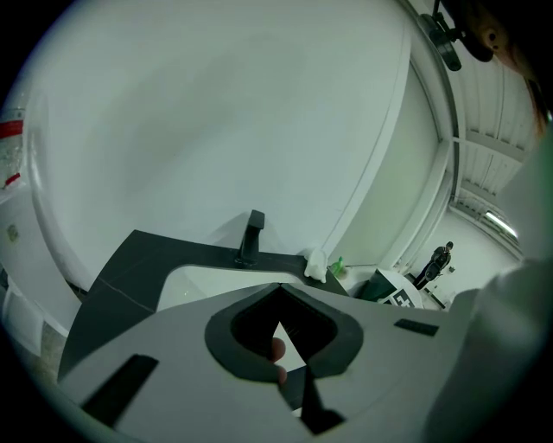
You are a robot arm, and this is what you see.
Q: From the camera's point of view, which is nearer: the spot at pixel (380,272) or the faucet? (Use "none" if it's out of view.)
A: faucet
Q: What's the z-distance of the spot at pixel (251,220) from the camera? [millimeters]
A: 338
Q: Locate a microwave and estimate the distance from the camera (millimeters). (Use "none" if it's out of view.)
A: none
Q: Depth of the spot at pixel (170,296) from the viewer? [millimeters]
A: 237
